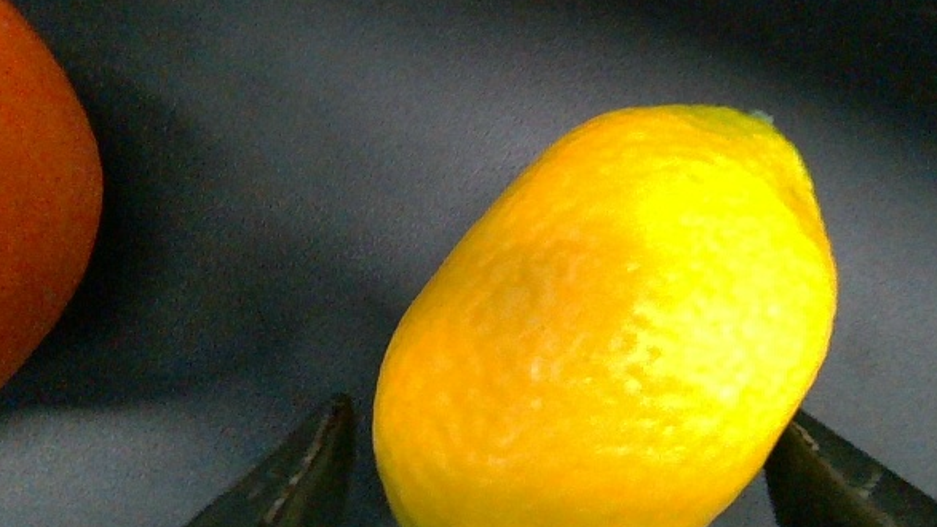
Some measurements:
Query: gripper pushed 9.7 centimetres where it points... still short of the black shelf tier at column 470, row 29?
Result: Nope
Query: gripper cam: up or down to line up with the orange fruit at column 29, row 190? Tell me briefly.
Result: In the picture, up.
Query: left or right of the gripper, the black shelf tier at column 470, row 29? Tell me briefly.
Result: Easy: left.
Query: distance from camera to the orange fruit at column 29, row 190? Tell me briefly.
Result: Close to 8.9 centimetres.
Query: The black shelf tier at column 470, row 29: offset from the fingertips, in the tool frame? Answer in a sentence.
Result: Go 1.4 centimetres to the left, 4.8 centimetres up and 6.2 centimetres forward.
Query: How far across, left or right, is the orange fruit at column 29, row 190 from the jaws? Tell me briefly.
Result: Should be 7.4 centimetres to the left.
